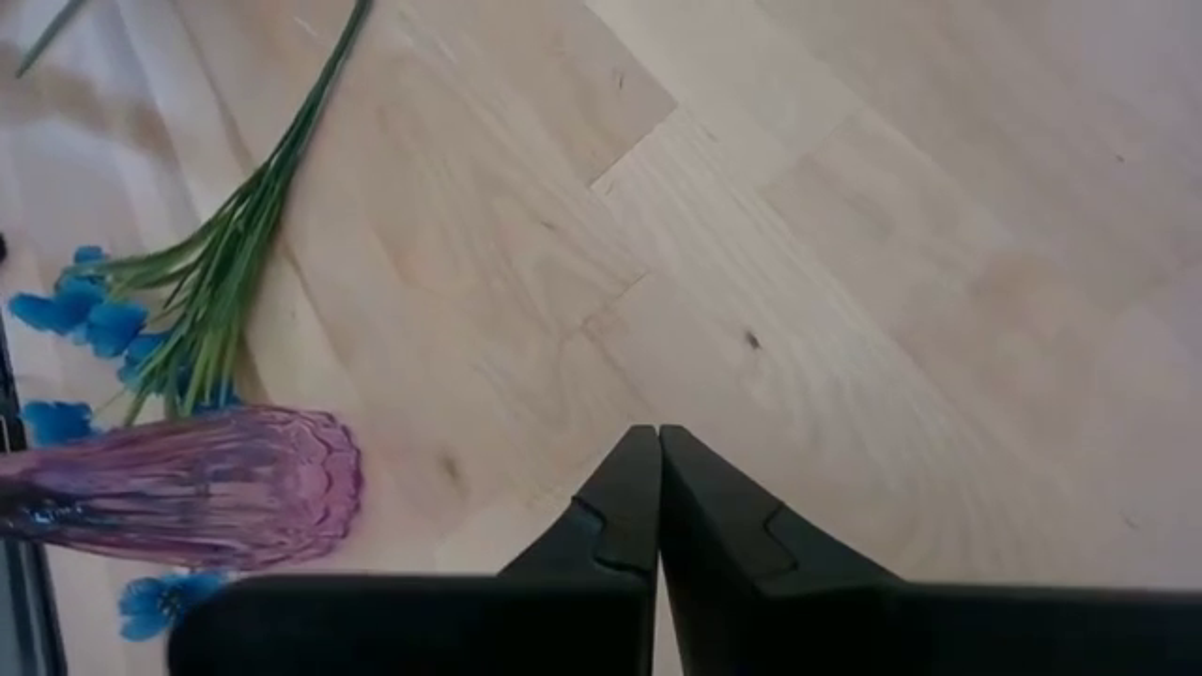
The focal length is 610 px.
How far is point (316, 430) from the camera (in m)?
0.263
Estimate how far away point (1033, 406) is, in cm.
17.6
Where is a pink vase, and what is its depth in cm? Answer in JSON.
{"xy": [222, 489], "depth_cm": 23.1}
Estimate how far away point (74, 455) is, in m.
0.198
